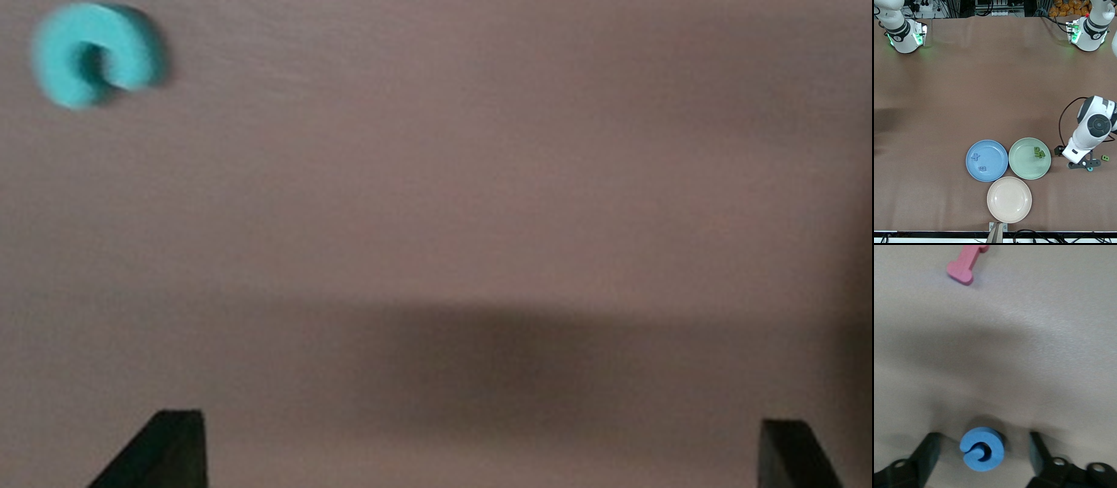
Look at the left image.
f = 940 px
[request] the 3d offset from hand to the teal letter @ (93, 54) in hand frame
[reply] left by 9.3 cm, up by 7.0 cm, forward by 5.7 cm
